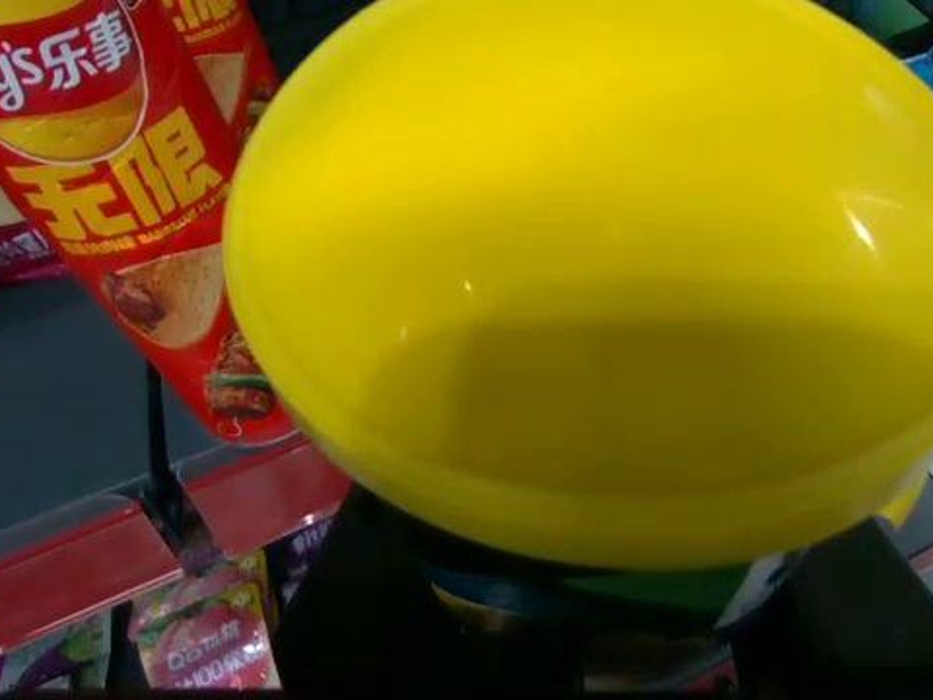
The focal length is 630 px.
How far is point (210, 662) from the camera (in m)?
0.579
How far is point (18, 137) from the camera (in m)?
0.151
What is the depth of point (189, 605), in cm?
60.9
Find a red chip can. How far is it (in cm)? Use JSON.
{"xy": [59, 80], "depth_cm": 14.6}
